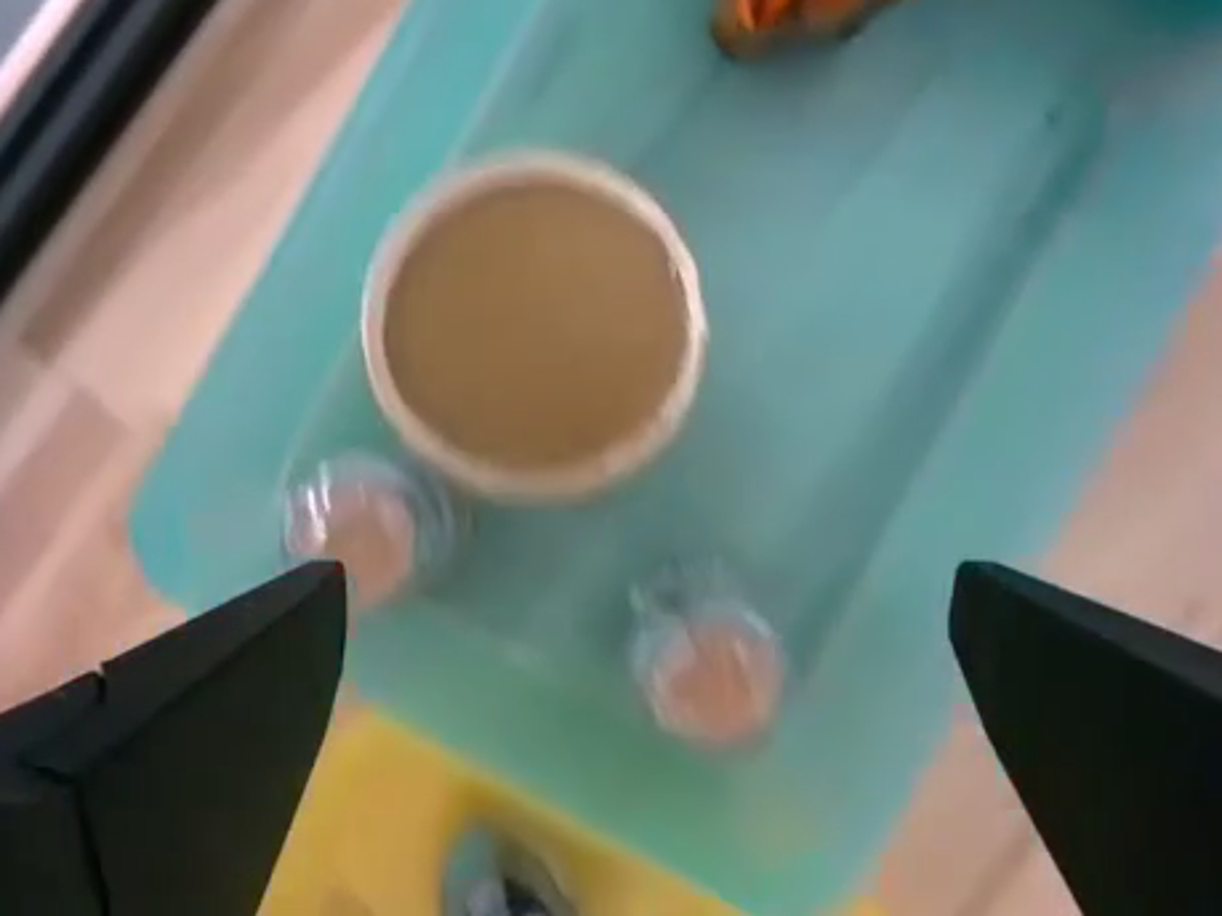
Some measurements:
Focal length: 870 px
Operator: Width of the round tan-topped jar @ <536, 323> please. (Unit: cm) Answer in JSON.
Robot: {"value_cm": 5.8}
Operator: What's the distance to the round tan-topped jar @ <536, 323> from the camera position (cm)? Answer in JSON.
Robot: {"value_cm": 14.9}
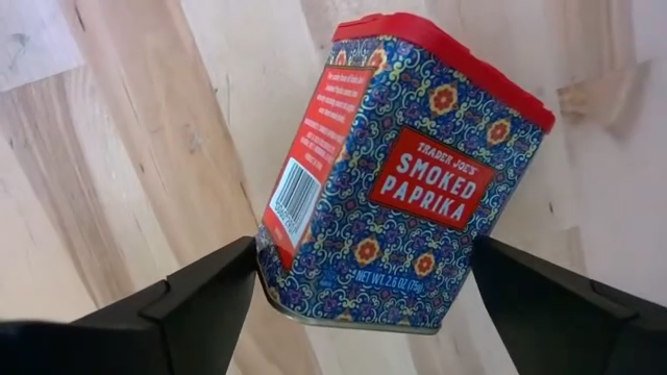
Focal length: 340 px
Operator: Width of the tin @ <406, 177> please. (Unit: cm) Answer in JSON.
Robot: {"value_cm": 6.5}
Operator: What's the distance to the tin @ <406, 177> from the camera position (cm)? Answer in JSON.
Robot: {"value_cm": 8.8}
